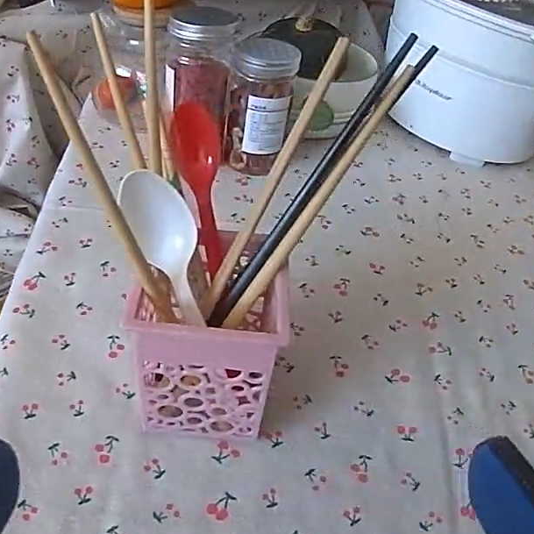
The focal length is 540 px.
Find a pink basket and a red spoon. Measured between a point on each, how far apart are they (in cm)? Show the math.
Pink basket: pixel (203, 382), depth ~ 27.2 cm
Red spoon: pixel (194, 125), depth ~ 27.5 cm
Difference across the image ~ 13.4 cm
Depth difference = 27.5 - 27.2 = 0.3 cm
Total distance = sqrt(difference across the image**2 + depth difference**2) = sqrt(13.4**2 + 0.3**2) = 13.4 cm
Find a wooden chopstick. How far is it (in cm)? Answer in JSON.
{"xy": [150, 283], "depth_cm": 25.4}
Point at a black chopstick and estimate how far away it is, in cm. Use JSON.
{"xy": [238, 288], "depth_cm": 27.6}
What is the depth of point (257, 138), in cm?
47.5
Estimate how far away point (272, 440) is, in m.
0.315
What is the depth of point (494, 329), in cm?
39.4
